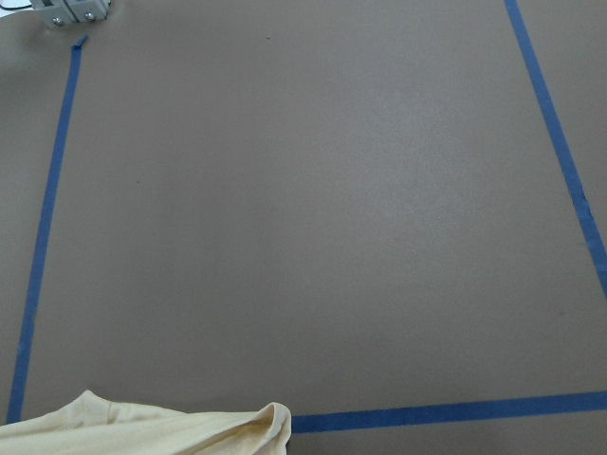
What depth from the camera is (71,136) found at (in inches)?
14.89

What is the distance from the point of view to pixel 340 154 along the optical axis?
33.9cm

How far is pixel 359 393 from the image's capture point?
10.64 inches

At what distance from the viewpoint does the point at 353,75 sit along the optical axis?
0.369 m

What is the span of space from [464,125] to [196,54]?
9.54 inches

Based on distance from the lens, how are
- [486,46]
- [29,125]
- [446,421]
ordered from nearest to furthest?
[446,421], [486,46], [29,125]

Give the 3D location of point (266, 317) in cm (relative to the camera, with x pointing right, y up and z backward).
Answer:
(-2.6, -6.2, -29.6)

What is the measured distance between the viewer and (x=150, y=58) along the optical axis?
404 mm

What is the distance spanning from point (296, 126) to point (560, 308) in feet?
0.748

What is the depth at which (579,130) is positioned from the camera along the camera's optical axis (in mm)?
323

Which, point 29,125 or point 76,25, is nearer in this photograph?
point 29,125

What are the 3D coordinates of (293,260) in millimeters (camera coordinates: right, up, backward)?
(-8, -24, -310)

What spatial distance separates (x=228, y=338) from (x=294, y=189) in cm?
11.9

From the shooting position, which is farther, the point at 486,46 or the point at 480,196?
the point at 486,46

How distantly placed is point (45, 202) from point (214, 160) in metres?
0.142

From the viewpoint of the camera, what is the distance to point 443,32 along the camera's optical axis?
0.375 meters

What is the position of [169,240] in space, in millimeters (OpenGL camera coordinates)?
(-101, -11, -328)

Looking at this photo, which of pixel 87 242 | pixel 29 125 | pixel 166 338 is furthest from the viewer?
pixel 29 125

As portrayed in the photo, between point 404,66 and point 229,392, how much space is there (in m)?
0.286

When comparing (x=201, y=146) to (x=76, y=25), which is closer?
(x=201, y=146)

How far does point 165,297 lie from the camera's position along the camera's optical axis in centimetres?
31.0

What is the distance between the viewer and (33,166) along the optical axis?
37.0 cm

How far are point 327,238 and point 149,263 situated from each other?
13.2 centimetres
